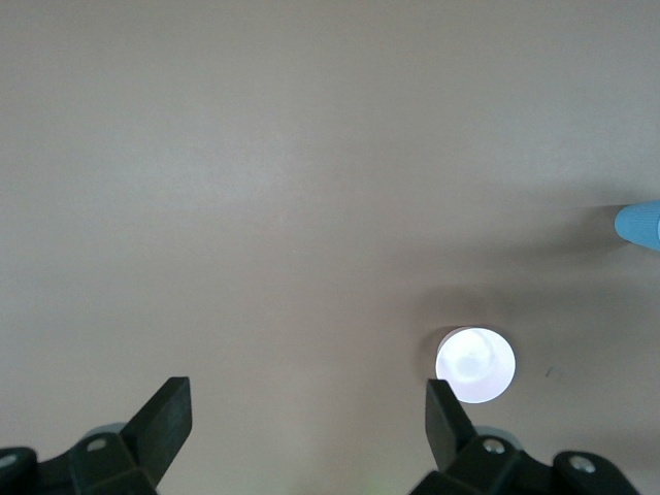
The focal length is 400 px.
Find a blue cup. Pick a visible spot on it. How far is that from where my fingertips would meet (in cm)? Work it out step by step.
Where the fingertips would meet: at (308, 403), depth ≈ 16.4 cm
Blue cup: at (637, 221), depth ≈ 54.7 cm
Forward = object depth − fingertip depth = 54.7 − 16.4 = 38.3 cm
Right of the fingertips ≈ 43.1 cm
Down from the fingertips ≈ -10.5 cm
Straight-line distance = √(forward² + right² + down²) = √(38.3² + 43.1² + (-10.5)²) = 58.6 cm
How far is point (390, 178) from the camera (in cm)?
61.1
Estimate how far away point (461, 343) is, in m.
0.627
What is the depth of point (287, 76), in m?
0.598
